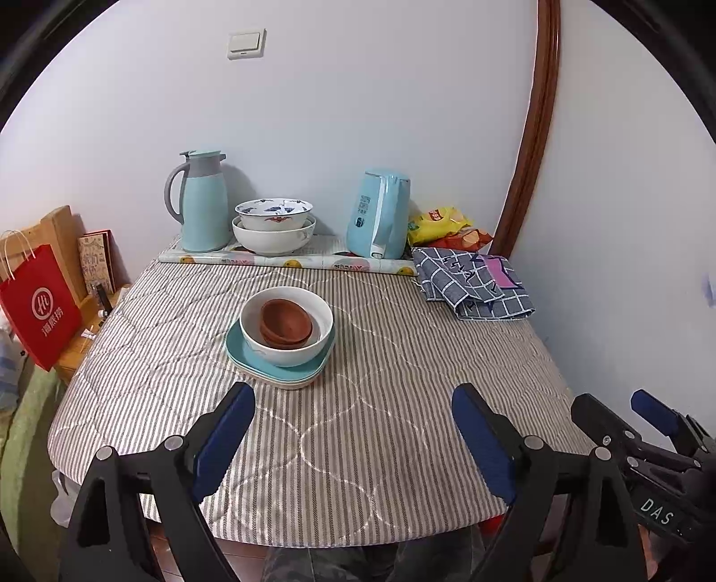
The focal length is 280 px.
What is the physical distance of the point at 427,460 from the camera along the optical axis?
0.29 meters

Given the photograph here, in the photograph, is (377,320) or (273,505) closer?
(273,505)

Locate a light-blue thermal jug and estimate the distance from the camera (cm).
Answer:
(201, 201), 51.0 cm

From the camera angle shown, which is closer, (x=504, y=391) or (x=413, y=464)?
(x=413, y=464)

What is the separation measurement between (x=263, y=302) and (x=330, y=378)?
14.0 cm

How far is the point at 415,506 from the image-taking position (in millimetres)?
245

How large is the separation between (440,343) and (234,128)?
2.237 feet

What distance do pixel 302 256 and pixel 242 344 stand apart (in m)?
0.27

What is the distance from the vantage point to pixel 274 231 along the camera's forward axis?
0.52 metres

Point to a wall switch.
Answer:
[246,44]

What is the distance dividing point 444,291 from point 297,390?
1.072 feet

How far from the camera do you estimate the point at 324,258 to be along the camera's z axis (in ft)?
1.89

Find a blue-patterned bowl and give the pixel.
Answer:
(274,212)

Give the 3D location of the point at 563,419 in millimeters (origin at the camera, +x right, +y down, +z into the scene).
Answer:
(363, 186, 347)

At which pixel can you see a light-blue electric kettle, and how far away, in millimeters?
(381, 215), 521 millimeters

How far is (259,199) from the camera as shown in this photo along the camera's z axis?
2.144 ft

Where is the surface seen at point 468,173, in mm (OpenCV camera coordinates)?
(329, -397, 666)

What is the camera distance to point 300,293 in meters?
0.39

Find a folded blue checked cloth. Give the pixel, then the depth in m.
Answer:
(474,281), 0.568 m

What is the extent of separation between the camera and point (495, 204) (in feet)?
2.40

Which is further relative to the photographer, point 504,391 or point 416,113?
point 416,113

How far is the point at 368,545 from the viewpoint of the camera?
0.690ft

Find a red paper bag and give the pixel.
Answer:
(38, 308)
